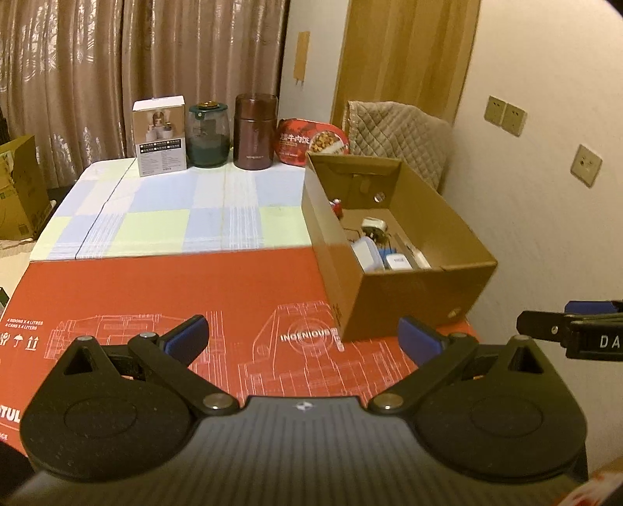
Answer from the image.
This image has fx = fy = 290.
Depth-wise, the checked tablecloth at (175, 218) exceeds pixel (133, 369) by 0.466 meters.
The estimated distance from the checked tablecloth at (175, 218) to pixel (133, 369) is 0.517 meters.
In this image, pixel (198, 216) is behind pixel (408, 396) by roughly 0.497 meters.
Pixel (396, 67) is at a depth of 0.755 meters.
Given pixel (323, 99) and pixel (107, 190), the farther one from the lens is pixel (323, 99).
The distance between the camera and pixel (196, 18) comes out to 1.068 meters.
Going straight from pixel (196, 18) to pixel (107, 190) covers 1.134 meters.
